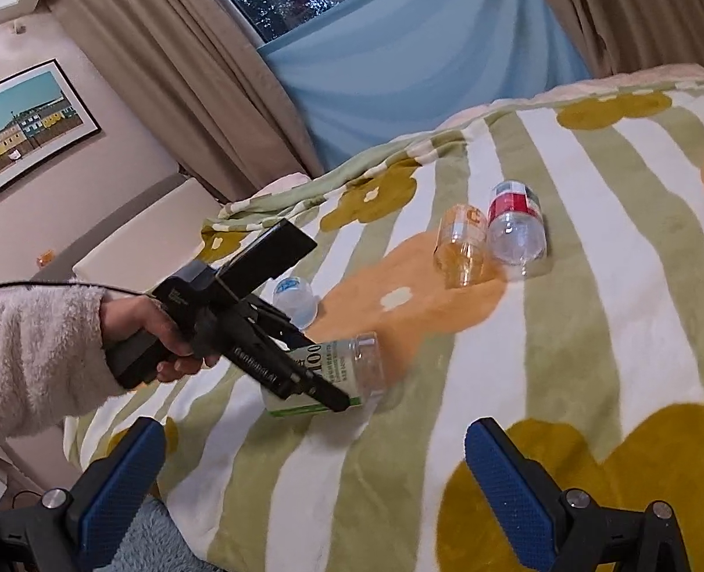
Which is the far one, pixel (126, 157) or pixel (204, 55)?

Pixel (126, 157).

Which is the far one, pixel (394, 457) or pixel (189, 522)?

Pixel (189, 522).

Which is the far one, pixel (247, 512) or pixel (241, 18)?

Pixel (241, 18).

